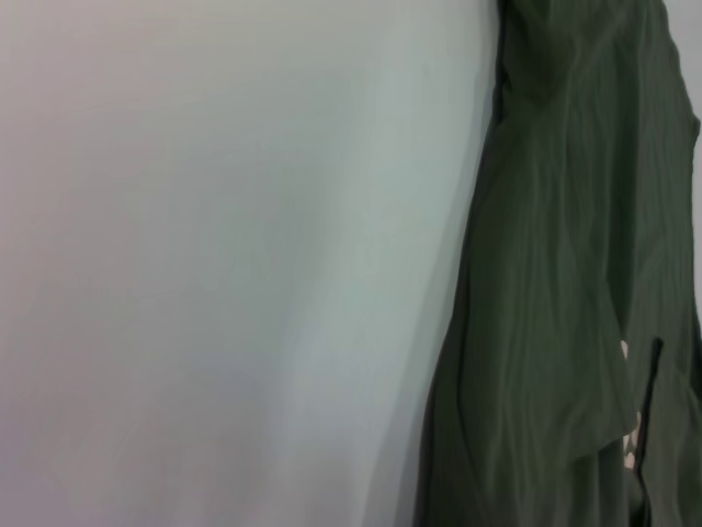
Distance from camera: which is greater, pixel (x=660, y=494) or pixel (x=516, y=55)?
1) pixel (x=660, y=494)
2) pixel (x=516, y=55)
1)

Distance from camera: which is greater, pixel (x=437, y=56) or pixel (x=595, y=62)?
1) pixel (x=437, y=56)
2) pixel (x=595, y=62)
2)

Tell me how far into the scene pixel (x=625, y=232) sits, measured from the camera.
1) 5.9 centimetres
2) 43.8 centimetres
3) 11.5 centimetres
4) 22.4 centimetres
2)

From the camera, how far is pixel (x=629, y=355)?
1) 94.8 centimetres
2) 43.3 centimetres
2)

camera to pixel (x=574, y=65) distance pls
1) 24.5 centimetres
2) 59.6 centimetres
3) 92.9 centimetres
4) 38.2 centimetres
4)

